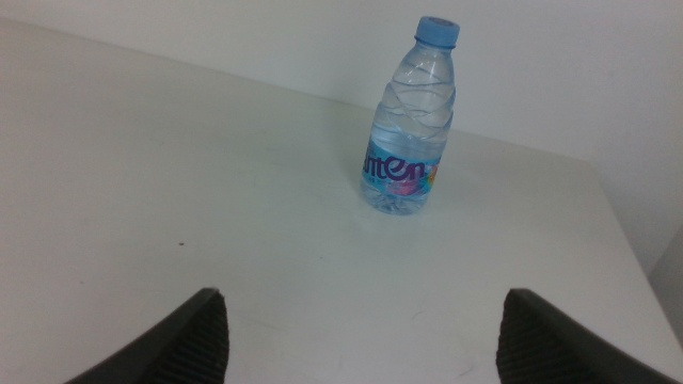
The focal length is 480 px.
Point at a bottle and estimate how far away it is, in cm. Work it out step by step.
Pixel: (411, 122)
Edge pixels: (378, 106), (450, 124)
Size in the image = √((450 - 378)² + (124 - 106)²) = 74 px
Physical size ≈ 6.1 cm
Distance from the camera = focal length × physical size / size in the image = 480 × 6.1 / 74 = 39.6 cm
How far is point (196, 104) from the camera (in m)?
0.553
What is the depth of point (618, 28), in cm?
52.5
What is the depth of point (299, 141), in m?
0.522
